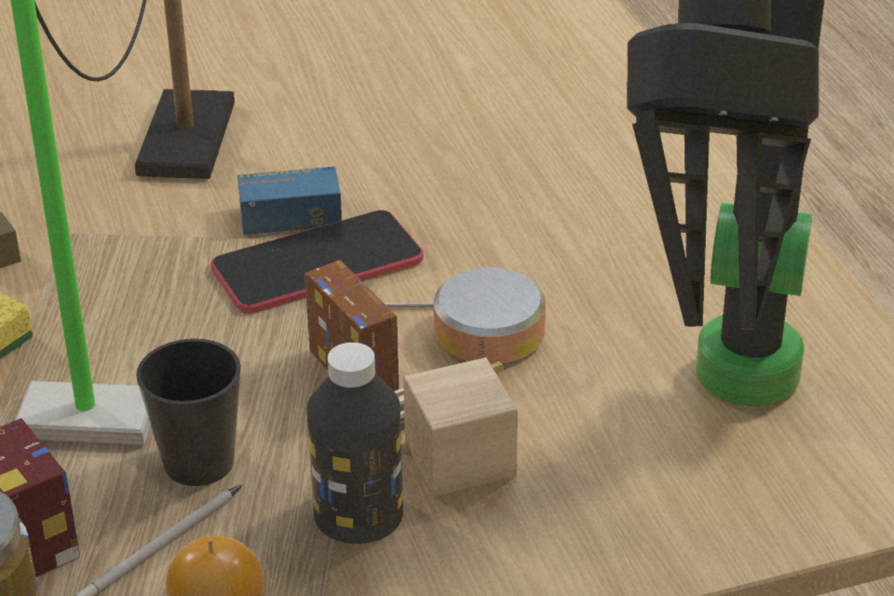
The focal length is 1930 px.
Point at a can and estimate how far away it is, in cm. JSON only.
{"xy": [489, 315], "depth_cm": 144.4}
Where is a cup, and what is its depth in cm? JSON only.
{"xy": [192, 425], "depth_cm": 130.2}
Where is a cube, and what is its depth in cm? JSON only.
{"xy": [460, 426], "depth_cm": 130.6}
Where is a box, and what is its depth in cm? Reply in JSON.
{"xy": [350, 318], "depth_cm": 137.6}
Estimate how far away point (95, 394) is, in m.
1.40
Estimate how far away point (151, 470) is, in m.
1.36
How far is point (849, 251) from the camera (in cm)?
268.2
